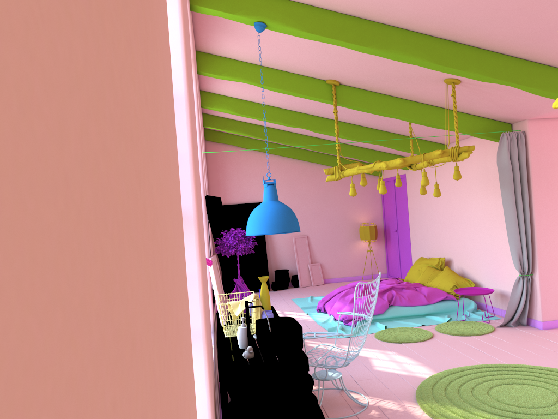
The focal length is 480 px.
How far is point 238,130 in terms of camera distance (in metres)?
10.3

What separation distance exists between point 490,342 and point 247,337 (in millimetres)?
3946

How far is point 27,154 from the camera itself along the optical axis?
0.20m

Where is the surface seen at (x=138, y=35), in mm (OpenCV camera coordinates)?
(-169, -215, 579)

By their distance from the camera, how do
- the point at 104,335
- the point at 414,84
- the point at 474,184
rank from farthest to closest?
the point at 474,184
the point at 414,84
the point at 104,335

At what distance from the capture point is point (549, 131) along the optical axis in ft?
22.2

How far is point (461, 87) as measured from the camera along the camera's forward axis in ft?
19.6

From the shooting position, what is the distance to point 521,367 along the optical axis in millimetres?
5169

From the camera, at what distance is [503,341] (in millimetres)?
6327

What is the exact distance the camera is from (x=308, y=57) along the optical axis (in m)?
5.94

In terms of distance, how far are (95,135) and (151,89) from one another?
38 cm

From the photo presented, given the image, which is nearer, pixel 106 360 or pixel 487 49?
pixel 106 360

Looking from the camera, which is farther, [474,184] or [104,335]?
[474,184]

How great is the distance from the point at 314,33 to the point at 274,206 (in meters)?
1.70

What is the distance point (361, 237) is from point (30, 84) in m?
12.3

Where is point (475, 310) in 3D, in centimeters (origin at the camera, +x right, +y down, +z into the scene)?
(330, 159, 811)

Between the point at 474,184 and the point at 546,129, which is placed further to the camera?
the point at 474,184

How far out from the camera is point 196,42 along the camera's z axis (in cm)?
615

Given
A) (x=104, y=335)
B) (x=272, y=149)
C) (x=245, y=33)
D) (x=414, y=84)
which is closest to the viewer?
(x=104, y=335)

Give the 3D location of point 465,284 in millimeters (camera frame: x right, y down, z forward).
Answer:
(3192, 1186, 8264)

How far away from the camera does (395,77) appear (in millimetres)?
6048

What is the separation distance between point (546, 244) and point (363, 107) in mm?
3193

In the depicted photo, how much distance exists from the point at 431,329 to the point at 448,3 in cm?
472
